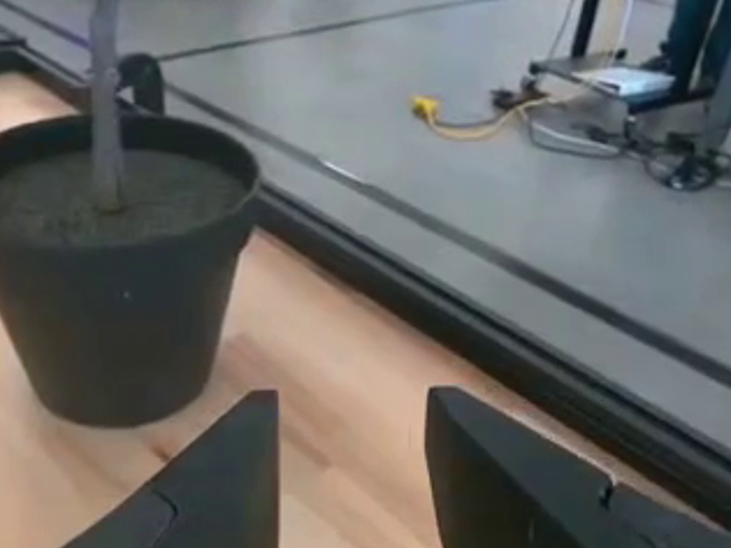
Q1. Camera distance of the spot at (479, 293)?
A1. 205.7 centimetres

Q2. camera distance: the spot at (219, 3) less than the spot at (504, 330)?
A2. no

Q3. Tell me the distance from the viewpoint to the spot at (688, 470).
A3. 30.9 centimetres

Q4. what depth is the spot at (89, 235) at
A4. 27.4 centimetres

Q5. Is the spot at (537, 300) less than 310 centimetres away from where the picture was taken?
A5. yes

